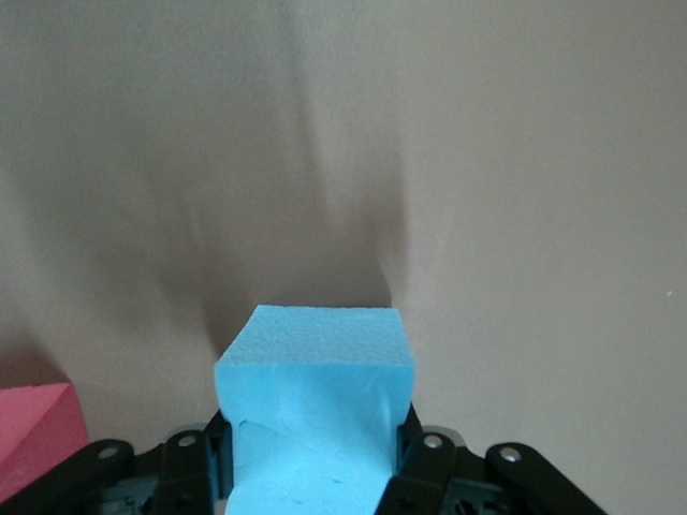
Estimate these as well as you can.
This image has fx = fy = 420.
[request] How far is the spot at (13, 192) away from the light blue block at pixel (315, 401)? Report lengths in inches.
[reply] approximately 5.2 in
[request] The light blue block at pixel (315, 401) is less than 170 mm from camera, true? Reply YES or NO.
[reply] YES
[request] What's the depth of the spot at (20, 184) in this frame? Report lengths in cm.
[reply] approximately 14.7 cm
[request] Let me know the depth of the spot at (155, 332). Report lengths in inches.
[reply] approximately 6.7 in
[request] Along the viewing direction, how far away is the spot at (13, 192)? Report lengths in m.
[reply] approximately 0.148 m
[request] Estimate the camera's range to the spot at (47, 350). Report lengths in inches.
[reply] approximately 6.6 in
